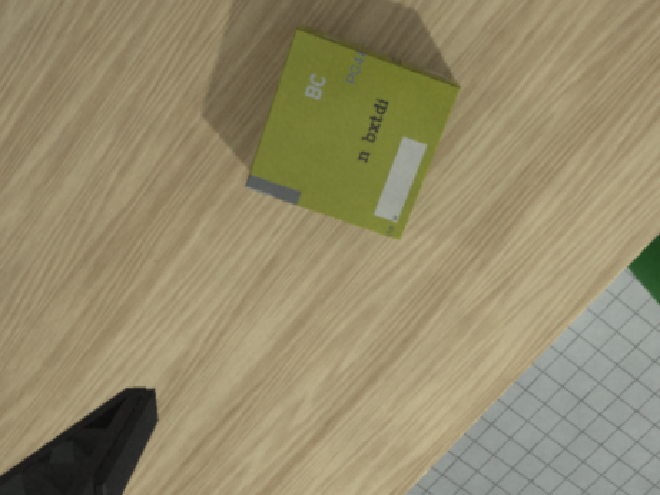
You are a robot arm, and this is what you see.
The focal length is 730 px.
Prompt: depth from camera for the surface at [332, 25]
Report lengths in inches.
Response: About 13.9in.

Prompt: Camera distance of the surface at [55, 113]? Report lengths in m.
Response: About 0.377m.

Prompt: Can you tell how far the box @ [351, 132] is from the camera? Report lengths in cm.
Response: About 34.5cm.

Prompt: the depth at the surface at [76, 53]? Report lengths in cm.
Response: About 36.5cm.

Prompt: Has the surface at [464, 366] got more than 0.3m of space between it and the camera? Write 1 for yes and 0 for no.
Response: 1

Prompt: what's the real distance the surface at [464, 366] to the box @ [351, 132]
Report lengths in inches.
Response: About 6.1in.

